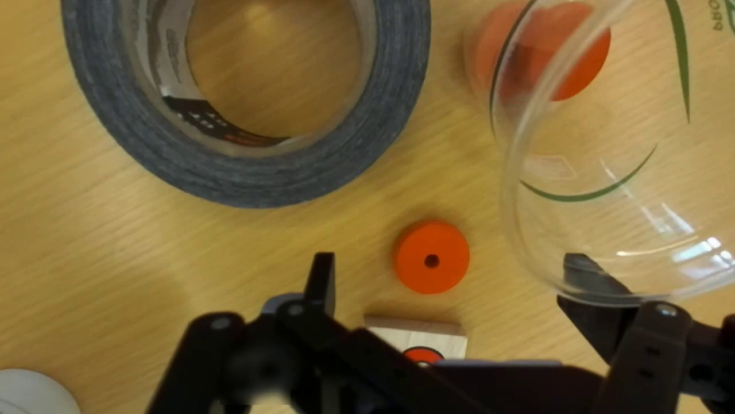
**Question:** If a robot mixed up left and right and fetched what it thought was the left one of the orange token at (432, 249) and the black tape roll in this image, which would it bring, the orange token at (432, 249) or the black tape roll? Return JSON.
**Answer:** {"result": "the orange token"}

**Question:** If the black tape roll and the orange token at (432, 249) were accidentally swapped, on which side of the orange token at (432, 249) would the black tape roll then be, left or right? Return JSON.
**Answer:** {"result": "right"}

